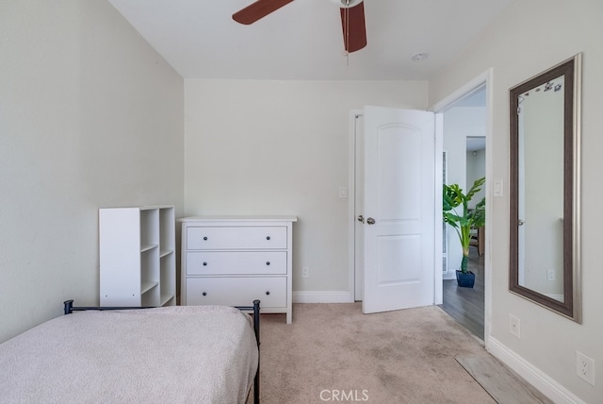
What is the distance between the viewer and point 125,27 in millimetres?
1833

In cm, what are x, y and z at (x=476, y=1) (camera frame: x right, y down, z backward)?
(115, -132, -164)

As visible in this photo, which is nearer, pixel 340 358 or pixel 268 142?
pixel 340 358

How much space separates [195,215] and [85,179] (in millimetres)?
1301

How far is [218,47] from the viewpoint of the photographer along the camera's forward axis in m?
2.17

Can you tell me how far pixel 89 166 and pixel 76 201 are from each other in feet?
0.74

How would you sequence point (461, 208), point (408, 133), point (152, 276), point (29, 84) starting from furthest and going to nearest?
1. point (461, 208)
2. point (408, 133)
3. point (152, 276)
4. point (29, 84)

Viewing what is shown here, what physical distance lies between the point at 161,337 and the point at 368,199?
6.62 feet

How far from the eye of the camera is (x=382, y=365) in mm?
1719

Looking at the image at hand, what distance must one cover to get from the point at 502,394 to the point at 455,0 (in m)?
2.46

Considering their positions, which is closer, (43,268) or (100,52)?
(43,268)

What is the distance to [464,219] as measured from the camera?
10.8ft

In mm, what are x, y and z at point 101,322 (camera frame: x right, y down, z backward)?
(-910, 546, -1129)

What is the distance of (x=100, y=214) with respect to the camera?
5.19 ft

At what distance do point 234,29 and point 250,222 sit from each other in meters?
1.56

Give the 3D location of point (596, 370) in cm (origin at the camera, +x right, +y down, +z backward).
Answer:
(144, 82, -121)

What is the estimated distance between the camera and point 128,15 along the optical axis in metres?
1.79

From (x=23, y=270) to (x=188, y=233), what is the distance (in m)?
1.18

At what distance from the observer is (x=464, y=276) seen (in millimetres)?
3225

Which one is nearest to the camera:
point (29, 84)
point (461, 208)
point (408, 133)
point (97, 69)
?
point (29, 84)

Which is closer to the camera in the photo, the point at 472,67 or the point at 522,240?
the point at 522,240

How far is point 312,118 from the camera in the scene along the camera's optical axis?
276cm

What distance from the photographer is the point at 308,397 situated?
4.73 feet
